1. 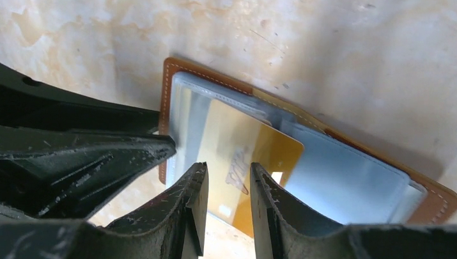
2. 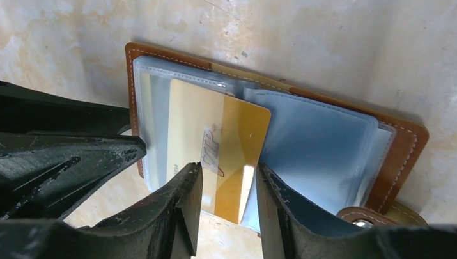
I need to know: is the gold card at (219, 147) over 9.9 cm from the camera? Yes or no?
yes

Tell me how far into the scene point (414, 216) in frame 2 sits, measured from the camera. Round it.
12 cm or so.

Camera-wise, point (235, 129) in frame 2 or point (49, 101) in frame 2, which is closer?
Point (235, 129) in frame 2, by the look of it.

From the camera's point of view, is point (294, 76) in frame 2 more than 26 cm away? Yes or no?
no

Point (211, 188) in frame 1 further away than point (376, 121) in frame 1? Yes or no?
yes

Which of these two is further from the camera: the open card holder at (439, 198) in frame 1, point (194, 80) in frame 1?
Point (194, 80) in frame 1 is deeper.

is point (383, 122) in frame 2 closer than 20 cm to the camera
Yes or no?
yes

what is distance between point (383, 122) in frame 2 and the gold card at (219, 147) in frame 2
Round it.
Close to 8 cm.

